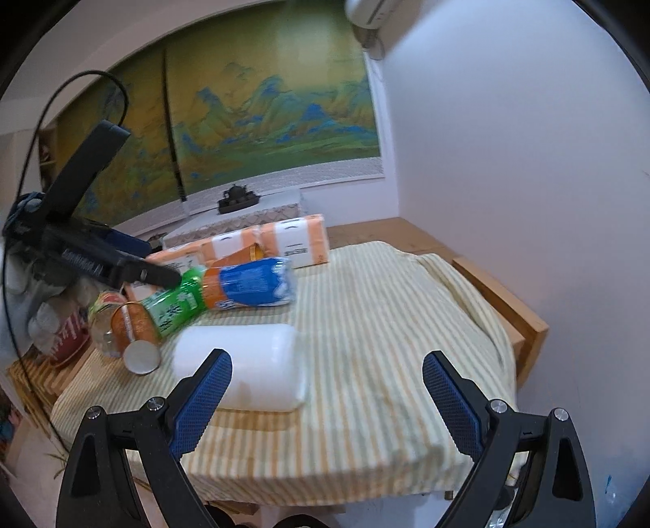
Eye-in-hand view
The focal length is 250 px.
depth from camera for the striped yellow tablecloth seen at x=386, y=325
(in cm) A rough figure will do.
27 centimetres or so.
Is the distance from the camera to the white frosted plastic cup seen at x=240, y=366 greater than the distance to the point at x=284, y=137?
no
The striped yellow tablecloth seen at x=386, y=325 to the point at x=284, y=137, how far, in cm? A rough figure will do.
Roughly 165 centimetres in a straight line.
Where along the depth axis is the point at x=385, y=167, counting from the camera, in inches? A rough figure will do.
65 inches or so.
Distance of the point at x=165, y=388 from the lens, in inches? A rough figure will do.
The depth is 9 inches.
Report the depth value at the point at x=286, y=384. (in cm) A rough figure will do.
The depth is 17 centimetres.
